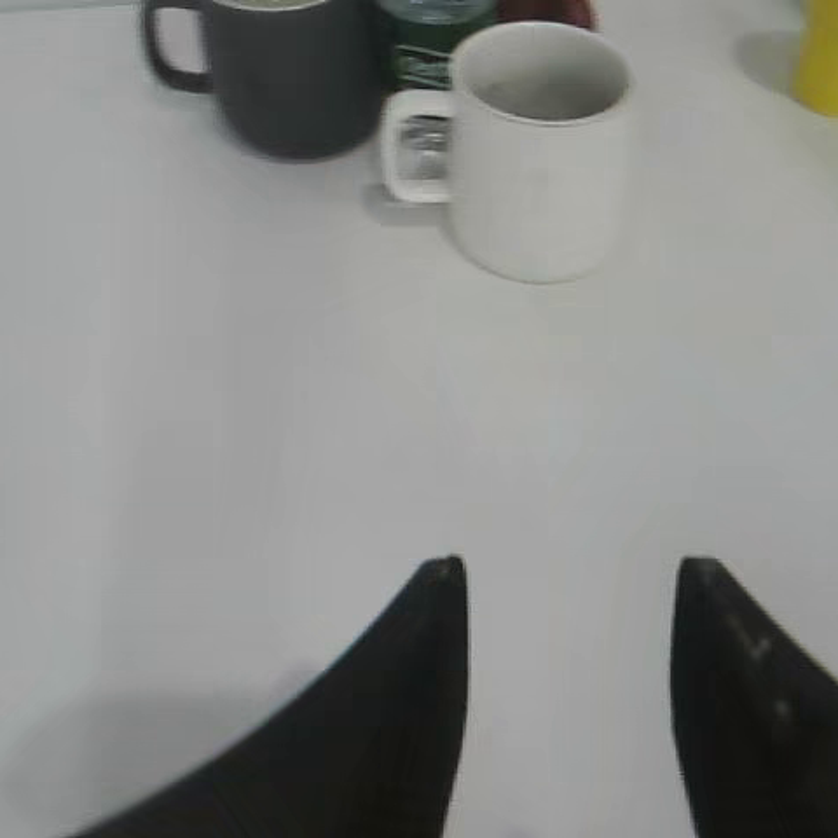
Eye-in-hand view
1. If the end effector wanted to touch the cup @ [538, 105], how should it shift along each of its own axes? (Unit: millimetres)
9 millimetres left, then 51 millimetres up, then 344 millimetres forward
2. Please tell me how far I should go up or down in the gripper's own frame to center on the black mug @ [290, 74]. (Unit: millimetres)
65 millimetres up
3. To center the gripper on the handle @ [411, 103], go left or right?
left
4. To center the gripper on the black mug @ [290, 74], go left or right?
left
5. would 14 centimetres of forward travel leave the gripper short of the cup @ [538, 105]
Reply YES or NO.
YES
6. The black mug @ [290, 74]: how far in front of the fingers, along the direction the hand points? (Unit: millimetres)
about 345 millimetres
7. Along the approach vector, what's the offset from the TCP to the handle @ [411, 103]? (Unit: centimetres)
about 29.6 centimetres
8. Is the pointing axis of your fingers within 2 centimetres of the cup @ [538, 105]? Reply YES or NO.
NO
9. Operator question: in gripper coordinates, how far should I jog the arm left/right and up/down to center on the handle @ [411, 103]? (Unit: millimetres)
64 millimetres left, then 54 millimetres up
